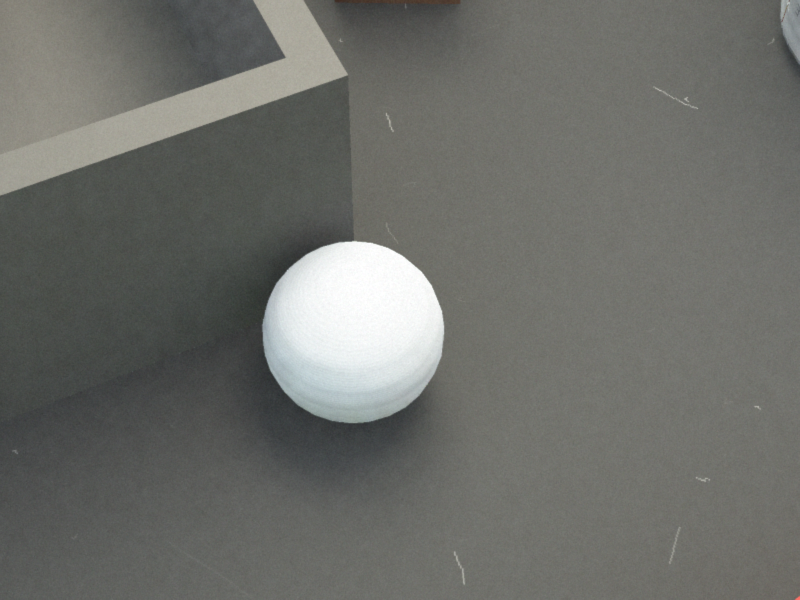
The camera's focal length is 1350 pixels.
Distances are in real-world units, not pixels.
Point column 278, row 213 lies at a distance from point column 1, row 348 of about 65 mm.
The ball at column 353, row 332 lies at roughly 278 mm from the camera.
The estimated depth of point column 76, row 43 from the camera is 366 mm.
The distance between the lens and point column 278, row 213 is 291 mm.
The z-distance from the camera to point column 257, row 9 is 276 mm.
From the camera's viewpoint, the farther of point column 371, row 235 and point column 320, row 359 is point column 371, row 235.
